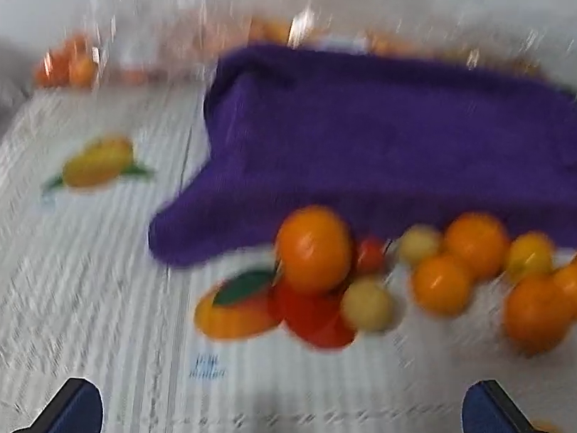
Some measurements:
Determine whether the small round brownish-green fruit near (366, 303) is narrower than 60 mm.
yes
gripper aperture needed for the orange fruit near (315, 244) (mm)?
roughly 37 mm
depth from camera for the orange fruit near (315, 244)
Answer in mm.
The orange fruit near (315, 244) sits about 211 mm away.
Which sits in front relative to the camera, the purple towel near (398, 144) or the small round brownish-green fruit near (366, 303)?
The small round brownish-green fruit is in front.
